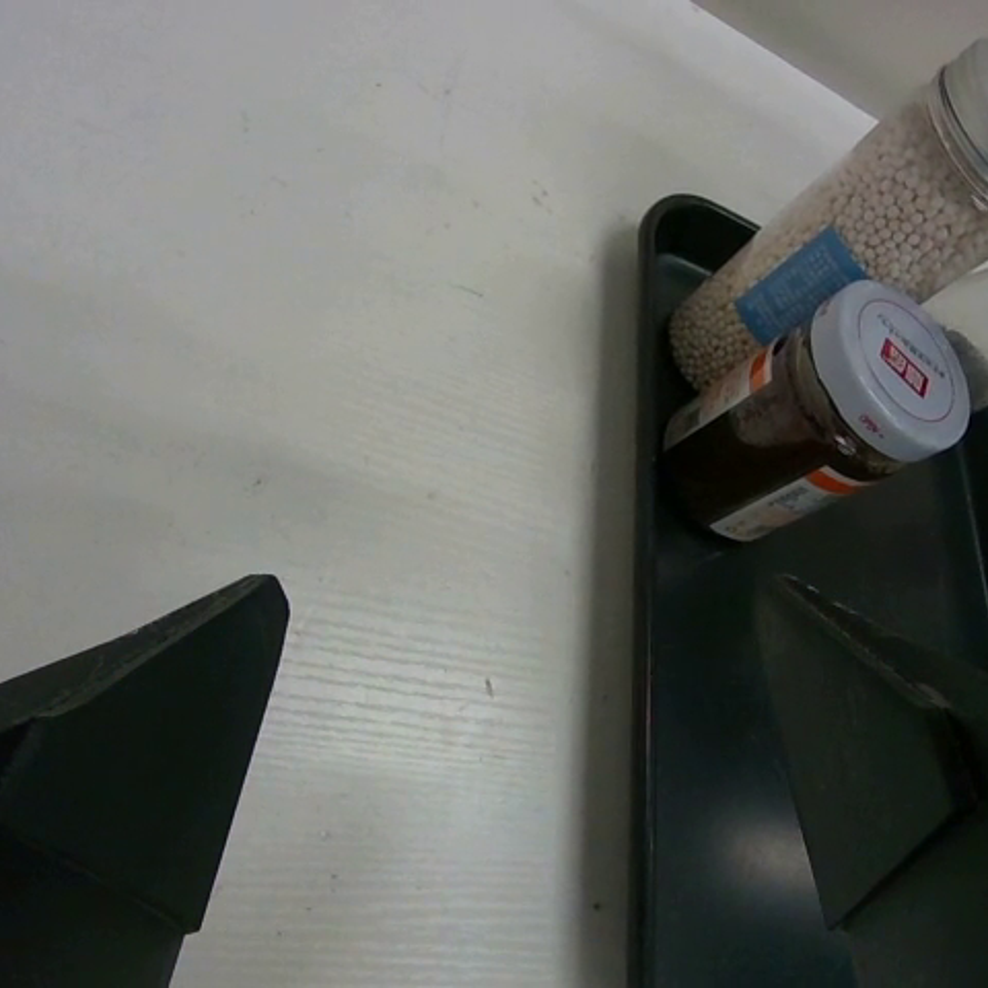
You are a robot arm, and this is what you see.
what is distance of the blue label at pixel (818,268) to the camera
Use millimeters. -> About 280mm.
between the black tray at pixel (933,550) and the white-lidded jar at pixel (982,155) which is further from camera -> The black tray.
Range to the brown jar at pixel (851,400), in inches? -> About 9.6in.
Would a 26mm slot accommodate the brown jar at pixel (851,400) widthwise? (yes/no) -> No.
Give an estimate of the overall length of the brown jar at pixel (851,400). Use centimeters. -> About 10.7cm.
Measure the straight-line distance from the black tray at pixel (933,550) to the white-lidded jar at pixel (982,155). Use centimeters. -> About 21.0cm.
